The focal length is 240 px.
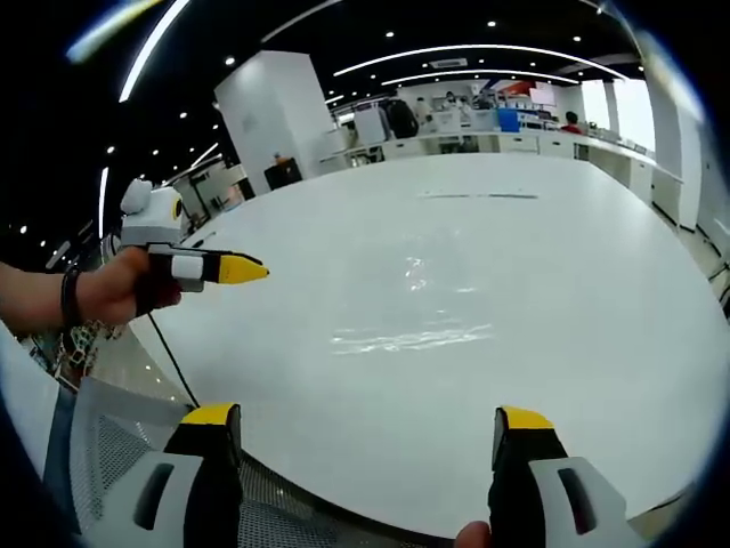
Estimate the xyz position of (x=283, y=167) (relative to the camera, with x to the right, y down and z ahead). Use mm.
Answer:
(-913, -1353, 2302)

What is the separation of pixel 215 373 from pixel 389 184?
68.5 centimetres

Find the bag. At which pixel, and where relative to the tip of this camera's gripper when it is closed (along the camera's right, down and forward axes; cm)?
[416,308], offset (4.6, -3.4, 14.1)

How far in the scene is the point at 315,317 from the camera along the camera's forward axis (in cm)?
30.4

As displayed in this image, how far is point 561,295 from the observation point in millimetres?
213

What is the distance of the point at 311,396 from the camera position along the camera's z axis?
213 mm

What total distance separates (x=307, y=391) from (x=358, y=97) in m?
5.939

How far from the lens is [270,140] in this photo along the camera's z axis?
2.272m

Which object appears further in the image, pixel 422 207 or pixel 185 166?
pixel 185 166

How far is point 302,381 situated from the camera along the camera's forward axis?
0.230 m

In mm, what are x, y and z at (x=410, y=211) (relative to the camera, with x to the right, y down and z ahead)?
(93, -166, 487)

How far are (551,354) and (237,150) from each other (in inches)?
140.86

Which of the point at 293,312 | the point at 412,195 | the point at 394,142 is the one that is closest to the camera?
the point at 293,312

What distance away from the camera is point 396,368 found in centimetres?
21.6

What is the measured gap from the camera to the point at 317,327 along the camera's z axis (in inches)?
11.41

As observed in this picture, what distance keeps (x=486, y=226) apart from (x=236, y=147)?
11.144 ft

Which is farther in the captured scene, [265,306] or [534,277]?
[265,306]

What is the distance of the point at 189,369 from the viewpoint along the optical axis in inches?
11.19
